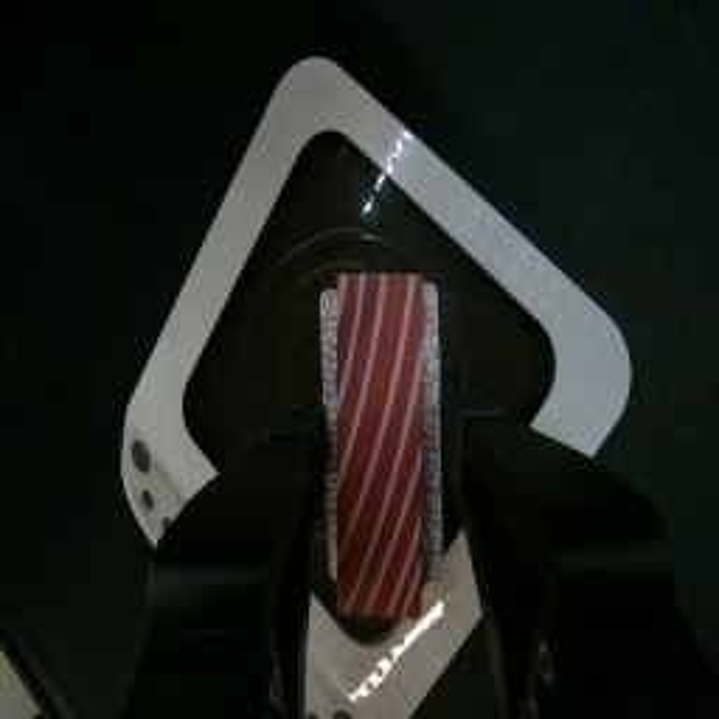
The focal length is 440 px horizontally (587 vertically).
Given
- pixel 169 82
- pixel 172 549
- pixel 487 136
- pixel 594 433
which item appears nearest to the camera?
pixel 172 549

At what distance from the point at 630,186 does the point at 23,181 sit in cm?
31.1

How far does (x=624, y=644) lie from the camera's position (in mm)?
67

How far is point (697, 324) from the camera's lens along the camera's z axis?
15.6 cm

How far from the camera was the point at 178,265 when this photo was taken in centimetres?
22.1

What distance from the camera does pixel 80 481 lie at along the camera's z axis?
240 mm

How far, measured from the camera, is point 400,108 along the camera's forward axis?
0.614ft

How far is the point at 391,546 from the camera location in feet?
0.401

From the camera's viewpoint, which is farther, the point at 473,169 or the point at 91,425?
the point at 91,425

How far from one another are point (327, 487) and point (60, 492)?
0.198 metres

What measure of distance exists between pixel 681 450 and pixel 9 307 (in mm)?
340

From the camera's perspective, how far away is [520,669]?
0.098 meters

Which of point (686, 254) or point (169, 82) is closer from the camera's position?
point (686, 254)

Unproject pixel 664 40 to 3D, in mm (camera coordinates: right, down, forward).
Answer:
(110, -87, 160)

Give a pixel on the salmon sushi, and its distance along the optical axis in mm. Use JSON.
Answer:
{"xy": [386, 439], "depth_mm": 122}

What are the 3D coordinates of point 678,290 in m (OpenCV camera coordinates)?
(0.114, -0.018, 0.158)

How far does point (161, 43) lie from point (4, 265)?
0.139 m

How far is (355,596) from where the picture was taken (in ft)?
0.406
